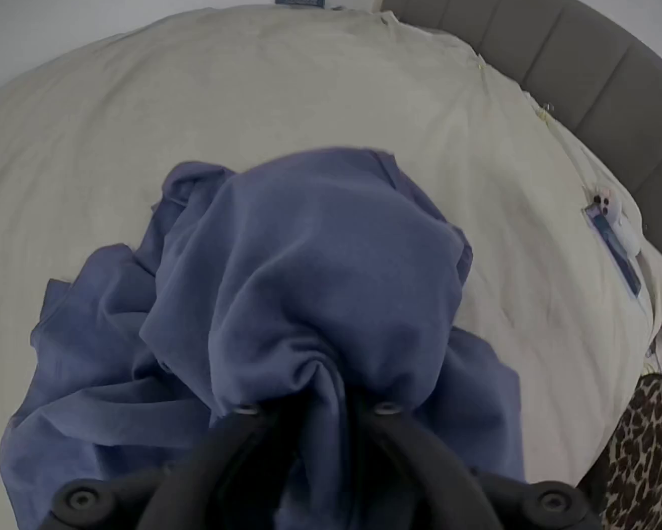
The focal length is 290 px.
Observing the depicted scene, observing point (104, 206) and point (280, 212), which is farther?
point (104, 206)

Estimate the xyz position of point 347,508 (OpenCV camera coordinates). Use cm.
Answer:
(0.7, 9.0, 8.0)

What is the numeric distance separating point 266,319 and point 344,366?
31mm

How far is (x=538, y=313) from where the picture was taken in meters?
0.200

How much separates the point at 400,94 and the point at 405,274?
33.3 centimetres

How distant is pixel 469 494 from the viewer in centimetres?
4.5

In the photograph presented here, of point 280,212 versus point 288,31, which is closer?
point 280,212

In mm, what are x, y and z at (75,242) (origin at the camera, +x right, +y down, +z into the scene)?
(-186, -17, 152)

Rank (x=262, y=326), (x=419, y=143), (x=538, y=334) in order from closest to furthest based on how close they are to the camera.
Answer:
(x=262, y=326)
(x=538, y=334)
(x=419, y=143)

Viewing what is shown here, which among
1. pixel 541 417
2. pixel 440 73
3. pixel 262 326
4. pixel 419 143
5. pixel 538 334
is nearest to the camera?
pixel 262 326

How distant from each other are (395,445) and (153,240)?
17.0 cm

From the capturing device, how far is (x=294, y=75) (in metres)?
0.311

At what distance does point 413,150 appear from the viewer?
0.876 ft

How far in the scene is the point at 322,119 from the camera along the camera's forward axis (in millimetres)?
267

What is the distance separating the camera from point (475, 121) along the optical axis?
326 millimetres

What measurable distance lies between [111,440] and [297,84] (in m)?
0.370

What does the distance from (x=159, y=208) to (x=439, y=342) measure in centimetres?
18.2

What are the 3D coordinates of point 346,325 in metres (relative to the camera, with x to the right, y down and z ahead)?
(0.005, 0.019, 0.090)

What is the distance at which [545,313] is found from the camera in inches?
7.91

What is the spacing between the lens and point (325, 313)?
0.090 m

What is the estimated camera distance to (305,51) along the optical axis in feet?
1.212

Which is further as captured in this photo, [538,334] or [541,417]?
[538,334]

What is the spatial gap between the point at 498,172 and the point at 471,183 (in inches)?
2.34
